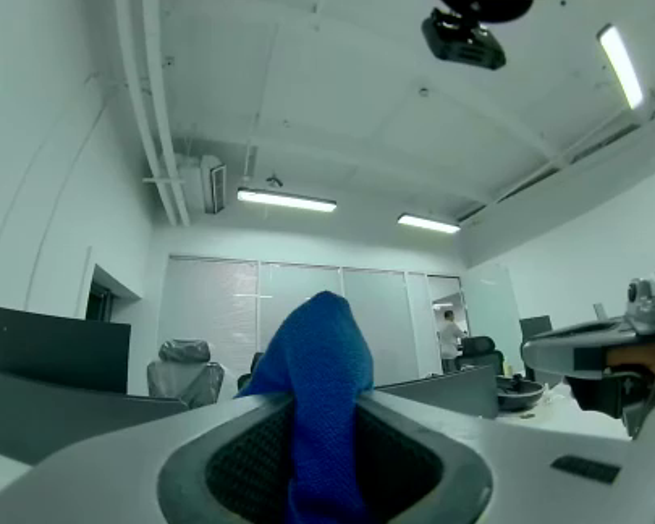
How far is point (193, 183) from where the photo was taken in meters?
2.426

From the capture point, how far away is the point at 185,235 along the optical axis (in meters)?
2.725

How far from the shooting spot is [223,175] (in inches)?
98.40

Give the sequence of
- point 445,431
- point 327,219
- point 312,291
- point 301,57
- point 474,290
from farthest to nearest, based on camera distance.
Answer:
1. point 474,290
2. point 327,219
3. point 312,291
4. point 301,57
5. point 445,431

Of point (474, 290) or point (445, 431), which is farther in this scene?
point (474, 290)

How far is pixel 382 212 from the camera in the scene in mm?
4076

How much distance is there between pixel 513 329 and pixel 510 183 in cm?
234.3

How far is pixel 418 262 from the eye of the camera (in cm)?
400.8

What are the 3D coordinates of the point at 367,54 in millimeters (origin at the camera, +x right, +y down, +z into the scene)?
(372, -1832, 1786)

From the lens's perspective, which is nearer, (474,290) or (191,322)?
(191,322)

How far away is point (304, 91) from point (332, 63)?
38.4 cm

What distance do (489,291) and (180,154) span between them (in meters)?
4.910

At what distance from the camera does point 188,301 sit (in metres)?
2.507

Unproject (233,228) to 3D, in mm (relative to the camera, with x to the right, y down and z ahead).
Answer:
(-1205, -437, 3004)

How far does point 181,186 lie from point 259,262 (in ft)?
4.224

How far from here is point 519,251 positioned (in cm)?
339.7

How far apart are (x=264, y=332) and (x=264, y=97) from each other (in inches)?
100.07

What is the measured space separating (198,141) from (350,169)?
6.417ft

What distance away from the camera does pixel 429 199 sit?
396.3 cm

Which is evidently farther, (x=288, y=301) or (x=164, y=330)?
(x=288, y=301)

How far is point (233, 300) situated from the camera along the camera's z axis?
2.719 metres

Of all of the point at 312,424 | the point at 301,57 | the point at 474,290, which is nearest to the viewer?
the point at 312,424

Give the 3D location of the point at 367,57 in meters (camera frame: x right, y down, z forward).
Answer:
(0.376, -1.827, 1.821)
